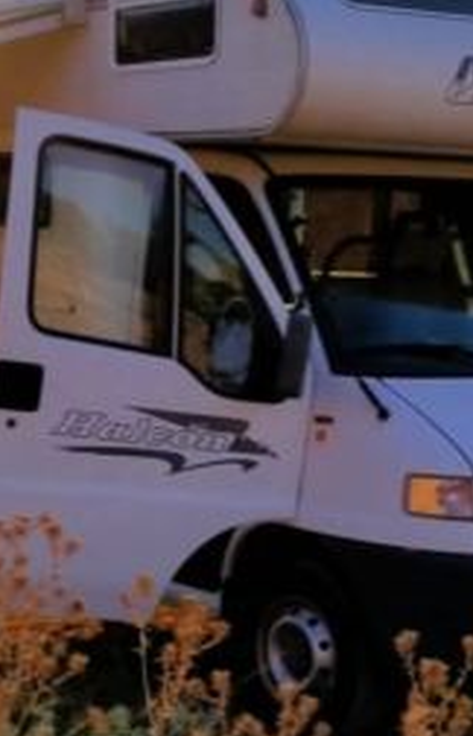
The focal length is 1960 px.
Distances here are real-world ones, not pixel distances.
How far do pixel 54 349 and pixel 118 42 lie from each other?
1.24m

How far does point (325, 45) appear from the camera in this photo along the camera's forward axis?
6368 mm

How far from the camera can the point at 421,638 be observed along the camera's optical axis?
5952mm

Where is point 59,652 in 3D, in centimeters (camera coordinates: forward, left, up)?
(350, 32, -51)

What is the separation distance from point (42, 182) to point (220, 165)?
641mm

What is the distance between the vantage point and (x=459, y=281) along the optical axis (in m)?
6.99

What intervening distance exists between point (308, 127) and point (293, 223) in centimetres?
35

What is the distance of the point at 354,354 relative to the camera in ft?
21.1

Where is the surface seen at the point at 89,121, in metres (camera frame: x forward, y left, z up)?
(7.09, 0.53, 0.88)

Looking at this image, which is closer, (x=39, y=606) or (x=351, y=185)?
(x=39, y=606)

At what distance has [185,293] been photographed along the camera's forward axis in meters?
6.75

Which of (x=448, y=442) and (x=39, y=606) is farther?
(x=448, y=442)

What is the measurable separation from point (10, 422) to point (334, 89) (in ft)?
5.32

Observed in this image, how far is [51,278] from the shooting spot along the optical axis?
6972 millimetres

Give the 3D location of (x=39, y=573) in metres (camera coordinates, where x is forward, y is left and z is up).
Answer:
(6.94, 0.70, -0.73)

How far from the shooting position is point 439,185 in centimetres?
717

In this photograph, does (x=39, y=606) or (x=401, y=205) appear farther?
(x=401, y=205)

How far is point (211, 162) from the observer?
6.87 metres

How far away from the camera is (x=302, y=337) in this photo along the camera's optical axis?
6146 mm

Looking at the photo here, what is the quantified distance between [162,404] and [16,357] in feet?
1.81

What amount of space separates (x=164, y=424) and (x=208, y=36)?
4.37 ft
